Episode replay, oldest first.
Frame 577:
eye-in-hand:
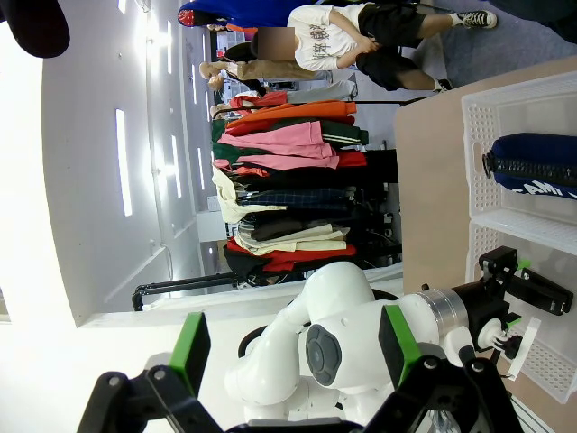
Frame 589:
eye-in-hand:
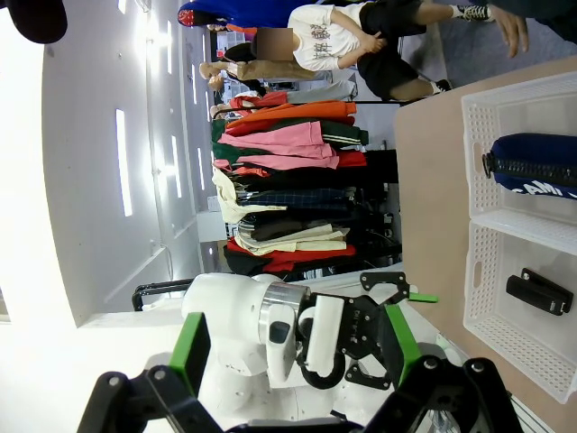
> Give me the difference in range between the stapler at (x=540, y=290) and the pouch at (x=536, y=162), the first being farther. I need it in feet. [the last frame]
0.2 feet.
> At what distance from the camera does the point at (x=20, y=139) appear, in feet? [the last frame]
5.1 feet.
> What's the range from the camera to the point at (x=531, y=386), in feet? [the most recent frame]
1.4 feet.
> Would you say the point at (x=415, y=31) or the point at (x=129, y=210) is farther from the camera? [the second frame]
The point at (x=129, y=210).
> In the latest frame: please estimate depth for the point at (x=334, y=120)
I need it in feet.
6.0 feet.
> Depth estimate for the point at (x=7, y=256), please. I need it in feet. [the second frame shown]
5.3 feet.
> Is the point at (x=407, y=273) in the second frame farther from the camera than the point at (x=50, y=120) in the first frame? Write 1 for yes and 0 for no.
0
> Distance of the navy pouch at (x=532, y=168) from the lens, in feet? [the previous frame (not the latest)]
1.1 feet.
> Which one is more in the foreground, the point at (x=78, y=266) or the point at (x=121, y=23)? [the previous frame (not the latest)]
The point at (x=78, y=266).
